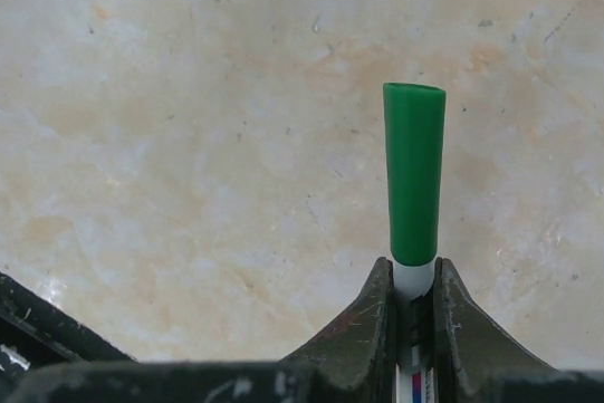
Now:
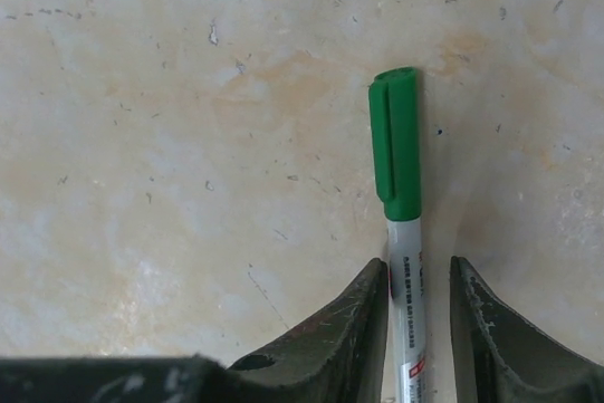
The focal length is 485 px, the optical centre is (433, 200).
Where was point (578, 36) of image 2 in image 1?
[558, 58]
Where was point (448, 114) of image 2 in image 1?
[471, 98]
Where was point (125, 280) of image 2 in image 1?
[201, 202]
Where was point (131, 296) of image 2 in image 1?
[203, 215]
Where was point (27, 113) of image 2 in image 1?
[154, 63]
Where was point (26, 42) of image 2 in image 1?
[169, 13]
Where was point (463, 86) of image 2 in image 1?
[483, 81]
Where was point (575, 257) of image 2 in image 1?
[545, 204]
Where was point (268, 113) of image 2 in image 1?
[346, 83]
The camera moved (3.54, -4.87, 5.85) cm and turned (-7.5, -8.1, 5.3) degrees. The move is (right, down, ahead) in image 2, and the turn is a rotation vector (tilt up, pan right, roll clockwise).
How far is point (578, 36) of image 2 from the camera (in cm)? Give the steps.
Same point in image 1: (558, 58)
Lens distortion: small
With the camera's turn undone = (558, 58) rotated by (7.5, 8.1, -5.3) degrees = (625, -39)
Disparity in y = -39 - 36 = -75 px
Pixels from centre = -39 - 200 = -239 px
Depth = (focal length · move down - pixels from centre · move ahead) / disparity = (485 · (-4.87) - (-239) · 5.85) / (-75) = (-2361.95 - (-1398.15)) / (-75) = -963.8 / (-75) = 12.9 cm
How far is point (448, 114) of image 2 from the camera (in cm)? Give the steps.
Same point in image 1: (471, 98)
Lens distortion: small
With the camera's turn undone = (471, 98) rotated by (7.5, 8.1, -5.3) degrees = (531, 20)
Disparity in y = 20 - 114 = -94 px
Pixels from centre = 20 - 200 = -180 px
Depth = (focal length · move down - pixels from centre · move ahead) / disparity = (485 · (-4.87) - (-180) · 5.85) / (-94) = (-2361.95 - (-1053)) / (-94) = -1308.95 / (-94) = 13.9 cm
